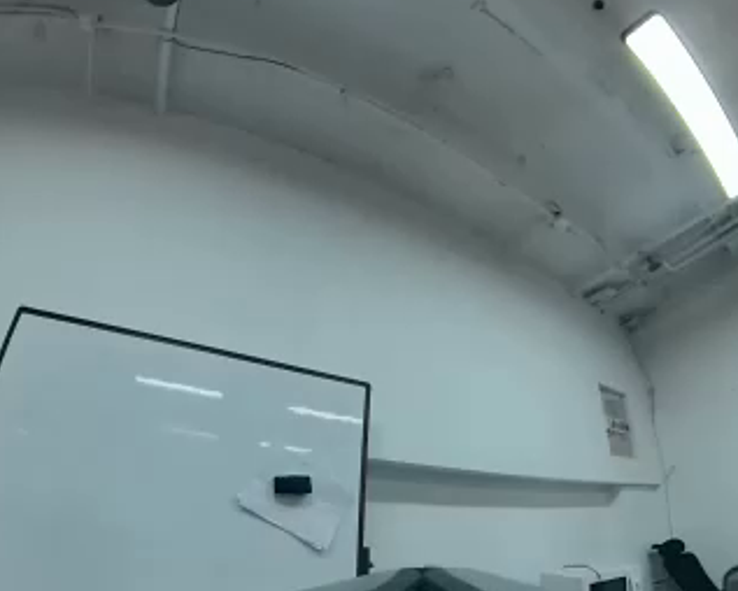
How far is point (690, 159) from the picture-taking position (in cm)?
193.3

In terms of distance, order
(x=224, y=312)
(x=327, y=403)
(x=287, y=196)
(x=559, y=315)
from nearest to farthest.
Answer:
(x=327, y=403), (x=224, y=312), (x=287, y=196), (x=559, y=315)

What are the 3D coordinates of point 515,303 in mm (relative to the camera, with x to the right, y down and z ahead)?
(1013, 22, 2345)

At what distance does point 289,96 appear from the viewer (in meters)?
2.001

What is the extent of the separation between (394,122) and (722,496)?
11.967 feet

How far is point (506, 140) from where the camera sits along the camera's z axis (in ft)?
7.328

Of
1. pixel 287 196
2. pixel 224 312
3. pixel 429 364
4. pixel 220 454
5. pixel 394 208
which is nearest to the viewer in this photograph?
pixel 220 454

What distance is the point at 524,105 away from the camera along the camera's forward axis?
2035 millimetres

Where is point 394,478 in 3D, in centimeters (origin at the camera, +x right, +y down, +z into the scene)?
(10.1, 83.5, 146.4)

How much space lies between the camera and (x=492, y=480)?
1650 mm

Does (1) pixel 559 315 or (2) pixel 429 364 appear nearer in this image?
(2) pixel 429 364

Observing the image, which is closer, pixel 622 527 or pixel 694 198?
pixel 622 527

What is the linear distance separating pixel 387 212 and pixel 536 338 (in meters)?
1.290

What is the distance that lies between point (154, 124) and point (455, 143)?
5.445 feet

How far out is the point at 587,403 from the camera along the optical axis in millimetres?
2141

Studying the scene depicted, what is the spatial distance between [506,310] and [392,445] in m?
1.321

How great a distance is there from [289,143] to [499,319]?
5.568 ft

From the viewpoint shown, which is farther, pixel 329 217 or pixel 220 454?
pixel 329 217

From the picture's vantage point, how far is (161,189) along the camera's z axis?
1658mm

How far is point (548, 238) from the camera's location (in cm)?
254.9

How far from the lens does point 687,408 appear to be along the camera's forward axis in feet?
7.463

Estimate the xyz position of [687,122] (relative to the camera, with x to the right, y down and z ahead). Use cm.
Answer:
(188.3, -126.4, 169.7)

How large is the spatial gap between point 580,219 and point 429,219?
1157 millimetres
